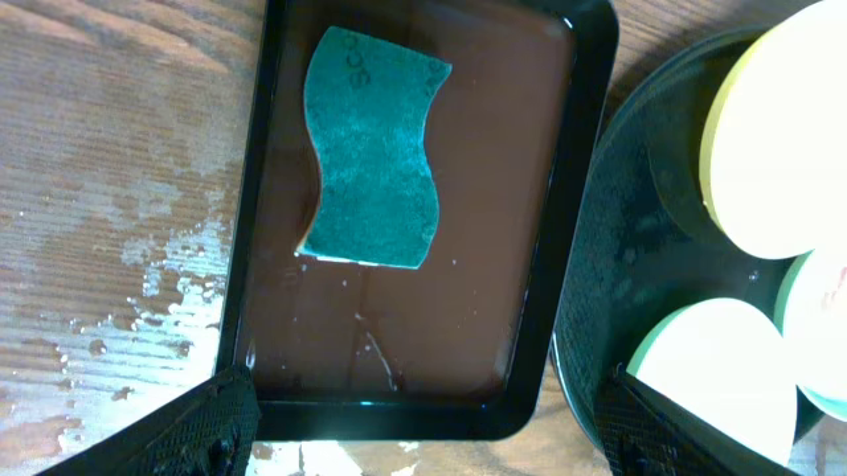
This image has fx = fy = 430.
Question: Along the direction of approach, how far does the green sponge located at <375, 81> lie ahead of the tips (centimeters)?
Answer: 15.9 centimeters

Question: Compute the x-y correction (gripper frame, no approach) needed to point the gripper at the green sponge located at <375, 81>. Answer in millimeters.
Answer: 26 millimeters left and 48 millimeters up

